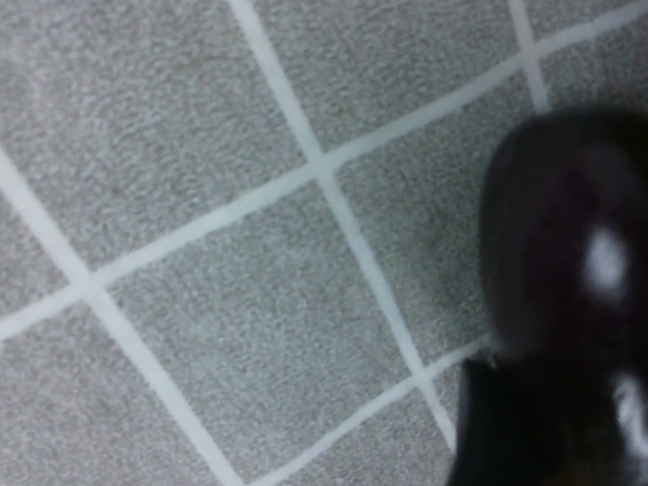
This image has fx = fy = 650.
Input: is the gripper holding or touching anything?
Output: can't tell for sure from this view
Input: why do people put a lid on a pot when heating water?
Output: It traps heat and steam so the water boils faster.
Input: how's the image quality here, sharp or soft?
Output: It's fairly soft and grainy, with the dark shape on the right looking blurry.
Input: What's the depth to the point at (540, 215)? Answer in a sentence.
Output: The camera is 94 mm from the point at (540, 215).
Input: Let me know the depth of the point at (391, 379). Tell me briefly.
Output: 120 mm from the camera.
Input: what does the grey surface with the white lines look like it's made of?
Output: It looks like a textured woven fabric or carpet, though it could be a printed mat.
Input: What's the range from the camera to the spot at (623, 255)? Answer in a sentence.
Output: I'd estimate 88 mm.
